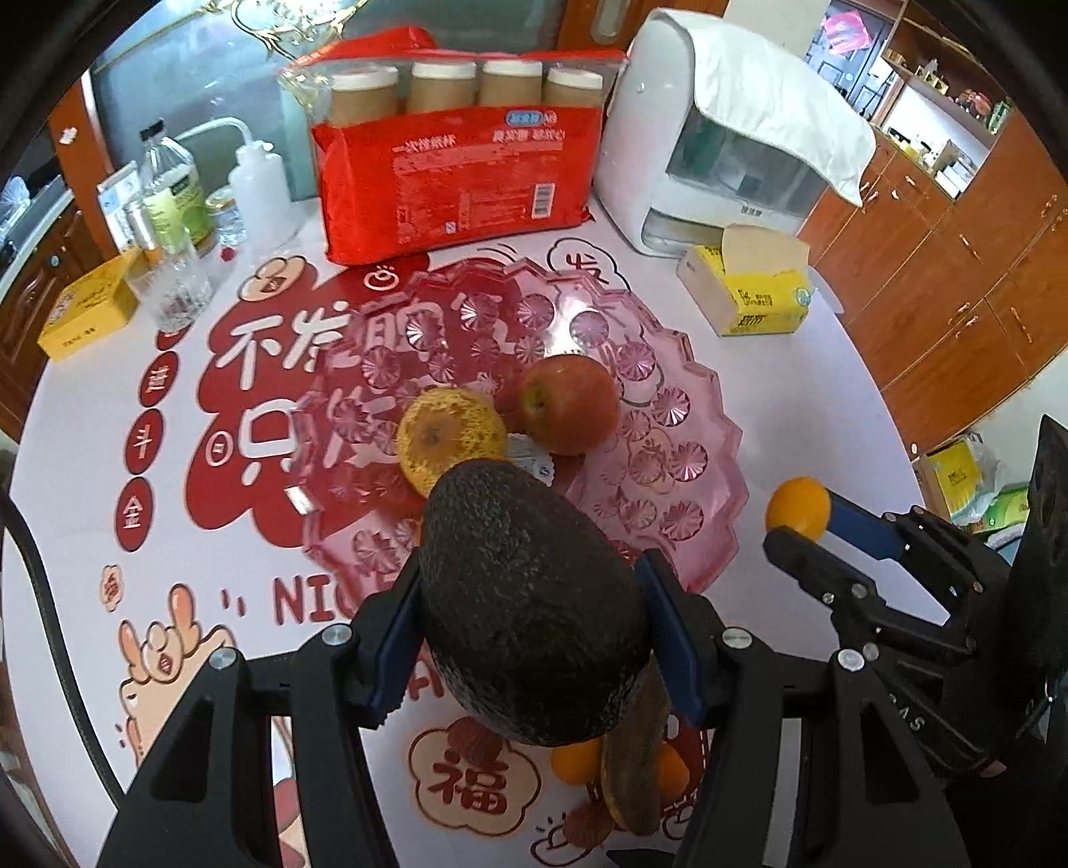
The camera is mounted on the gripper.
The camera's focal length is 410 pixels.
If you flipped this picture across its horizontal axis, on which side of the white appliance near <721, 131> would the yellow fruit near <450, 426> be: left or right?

Left.

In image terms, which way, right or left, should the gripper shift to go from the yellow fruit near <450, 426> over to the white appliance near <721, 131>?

Right.

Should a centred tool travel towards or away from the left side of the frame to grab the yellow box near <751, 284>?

Away from.

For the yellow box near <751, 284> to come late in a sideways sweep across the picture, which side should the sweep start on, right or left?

Left.

